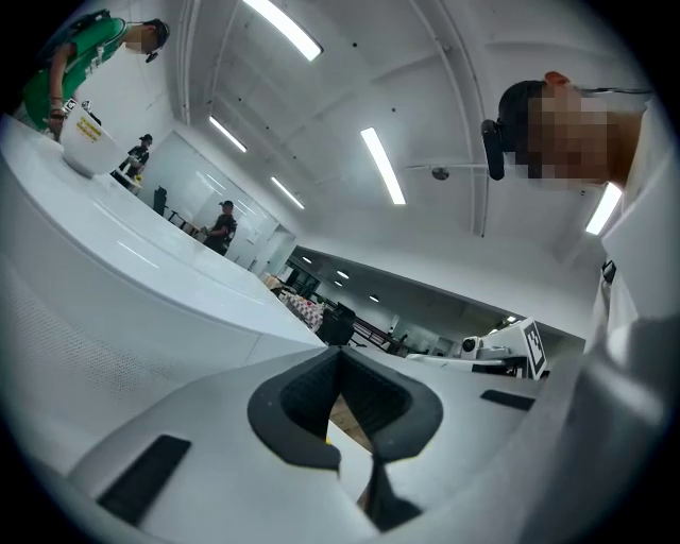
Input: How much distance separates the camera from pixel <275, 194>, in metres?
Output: The depth is 4.844 metres.
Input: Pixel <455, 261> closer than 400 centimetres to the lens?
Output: yep
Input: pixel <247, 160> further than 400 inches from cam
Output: nope
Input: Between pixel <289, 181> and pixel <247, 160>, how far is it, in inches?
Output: Roughly 58.7 inches in a straight line.
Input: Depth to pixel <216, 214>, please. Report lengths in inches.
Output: About 150.4 inches.
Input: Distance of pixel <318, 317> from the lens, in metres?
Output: Roughly 2.416 metres from the viewpoint.
